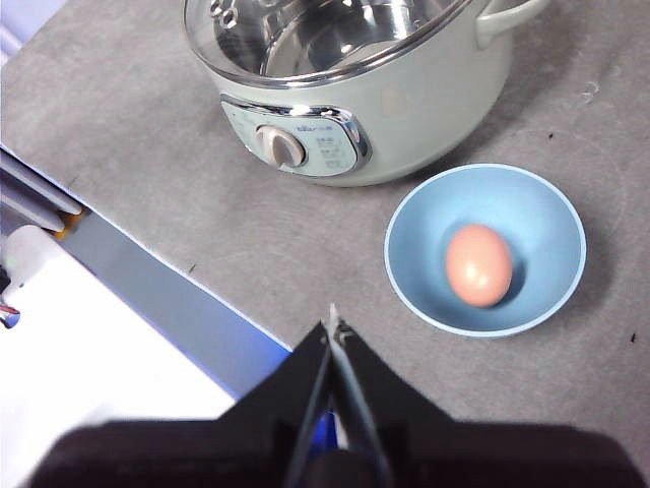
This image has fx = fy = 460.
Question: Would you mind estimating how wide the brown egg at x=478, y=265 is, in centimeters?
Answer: 4 centimeters

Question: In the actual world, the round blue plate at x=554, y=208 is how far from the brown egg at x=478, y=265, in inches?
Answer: 2 inches

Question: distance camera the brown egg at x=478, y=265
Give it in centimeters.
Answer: 30 centimeters

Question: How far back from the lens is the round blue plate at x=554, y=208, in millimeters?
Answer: 295 millimeters

